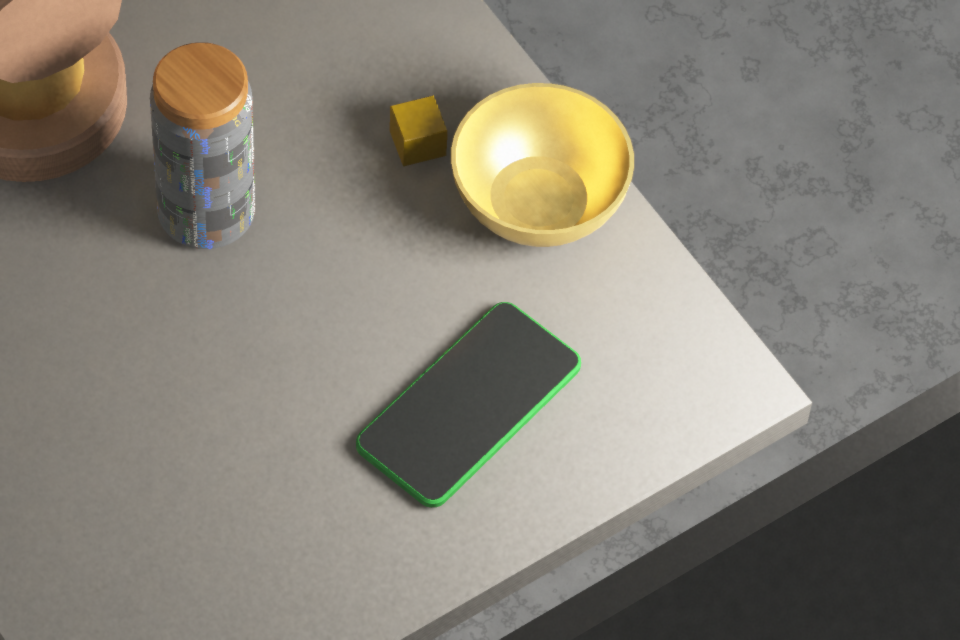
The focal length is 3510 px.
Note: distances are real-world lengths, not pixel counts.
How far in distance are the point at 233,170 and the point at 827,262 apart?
1.155m

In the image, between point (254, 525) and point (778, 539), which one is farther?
point (254, 525)

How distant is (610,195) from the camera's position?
229.3 centimetres

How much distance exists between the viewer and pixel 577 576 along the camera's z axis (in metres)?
3.078

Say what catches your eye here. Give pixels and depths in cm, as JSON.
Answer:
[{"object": "jar", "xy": [203, 145], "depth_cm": 217.6}, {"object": "bowl", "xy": [542, 163], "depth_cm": 232.4}]

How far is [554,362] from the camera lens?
223.9 cm

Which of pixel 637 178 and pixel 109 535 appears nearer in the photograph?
pixel 109 535

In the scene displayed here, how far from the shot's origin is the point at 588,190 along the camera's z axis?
7.586ft

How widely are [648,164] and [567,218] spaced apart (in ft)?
3.345

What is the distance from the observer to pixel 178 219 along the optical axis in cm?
225.4

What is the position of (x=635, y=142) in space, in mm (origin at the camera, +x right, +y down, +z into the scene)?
(147, -168, 3326)

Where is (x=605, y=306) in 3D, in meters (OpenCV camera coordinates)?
(0.081, -0.009, 2.272)

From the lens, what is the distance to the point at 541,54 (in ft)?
11.077

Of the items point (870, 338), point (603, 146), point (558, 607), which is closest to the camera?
point (558, 607)

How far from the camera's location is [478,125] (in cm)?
230.0

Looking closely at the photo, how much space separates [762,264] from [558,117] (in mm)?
968

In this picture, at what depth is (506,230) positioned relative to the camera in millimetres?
2246
